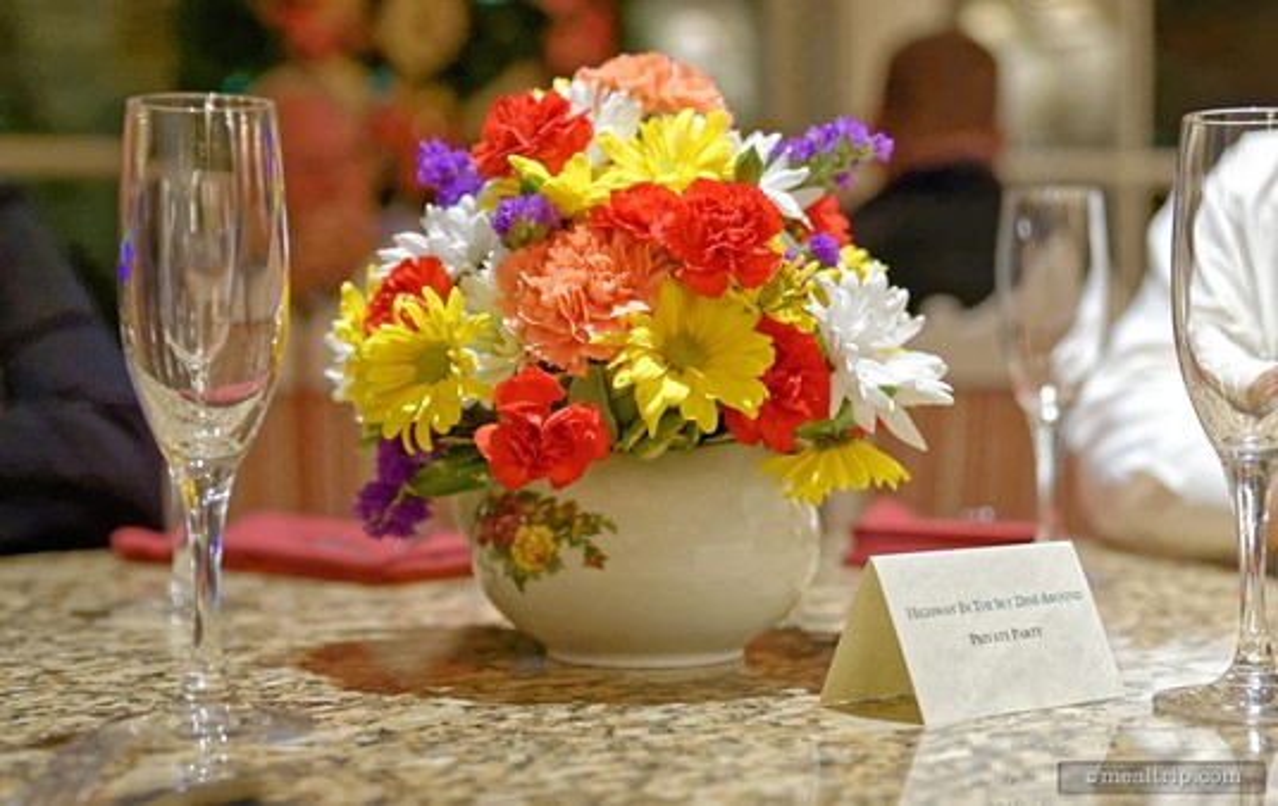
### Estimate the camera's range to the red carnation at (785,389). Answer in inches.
45.0in

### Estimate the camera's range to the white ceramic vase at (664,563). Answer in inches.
46.6in

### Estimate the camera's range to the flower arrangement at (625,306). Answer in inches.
44.7in

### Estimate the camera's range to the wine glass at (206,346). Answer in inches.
42.1in

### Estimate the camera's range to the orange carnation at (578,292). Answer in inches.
44.6in

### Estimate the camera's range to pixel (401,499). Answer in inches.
48.8in

